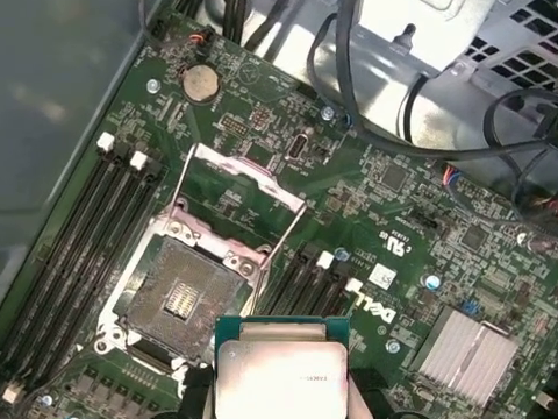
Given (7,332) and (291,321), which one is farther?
(7,332)

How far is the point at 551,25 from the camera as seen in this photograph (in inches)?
8.43

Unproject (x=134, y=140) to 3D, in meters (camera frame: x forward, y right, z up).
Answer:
(0.262, -0.084, 0.040)

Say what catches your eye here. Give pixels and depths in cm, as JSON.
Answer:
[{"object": "bare black socket", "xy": [178, 299], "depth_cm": 26.4}, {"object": "silver heatsink", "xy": [466, 354], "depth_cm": 26.7}, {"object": "cpu", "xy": [280, 393], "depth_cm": 14.6}]

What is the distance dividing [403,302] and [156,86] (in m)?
0.191

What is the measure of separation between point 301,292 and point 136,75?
6.20 inches

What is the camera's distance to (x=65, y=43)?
187mm

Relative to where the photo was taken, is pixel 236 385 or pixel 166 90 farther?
pixel 166 90

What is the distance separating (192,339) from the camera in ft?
0.870

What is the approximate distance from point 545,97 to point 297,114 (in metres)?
0.141

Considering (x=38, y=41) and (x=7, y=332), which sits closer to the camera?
(x=38, y=41)

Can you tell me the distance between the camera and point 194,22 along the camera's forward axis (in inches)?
10.30

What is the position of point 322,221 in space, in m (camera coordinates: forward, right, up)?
(0.270, 0.025, -0.007)

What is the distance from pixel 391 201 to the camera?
0.272 meters

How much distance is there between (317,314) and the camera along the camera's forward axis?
0.264m

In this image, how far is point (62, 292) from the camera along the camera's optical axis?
0.860 feet

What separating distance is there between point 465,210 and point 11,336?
276mm

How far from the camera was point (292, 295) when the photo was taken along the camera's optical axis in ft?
0.876
